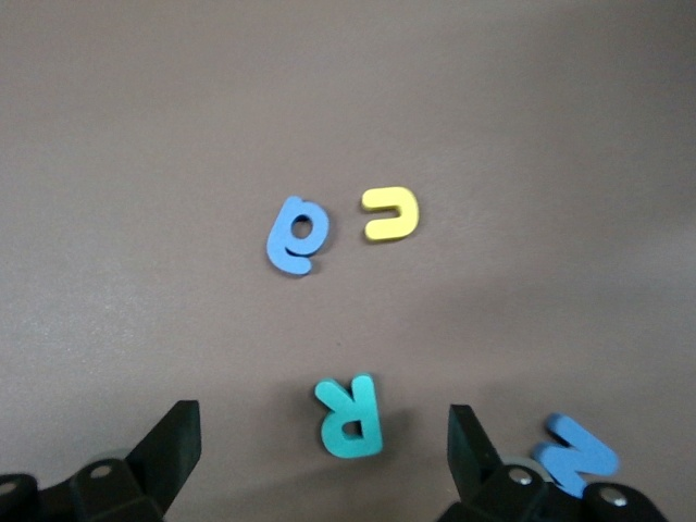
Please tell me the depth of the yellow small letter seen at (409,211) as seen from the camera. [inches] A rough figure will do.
7 in
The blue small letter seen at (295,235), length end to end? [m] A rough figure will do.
0.03 m
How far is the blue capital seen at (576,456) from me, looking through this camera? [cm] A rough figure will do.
18 cm
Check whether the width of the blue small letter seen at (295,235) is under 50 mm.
Yep
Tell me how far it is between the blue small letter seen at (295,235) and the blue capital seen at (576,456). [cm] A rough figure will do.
16 cm
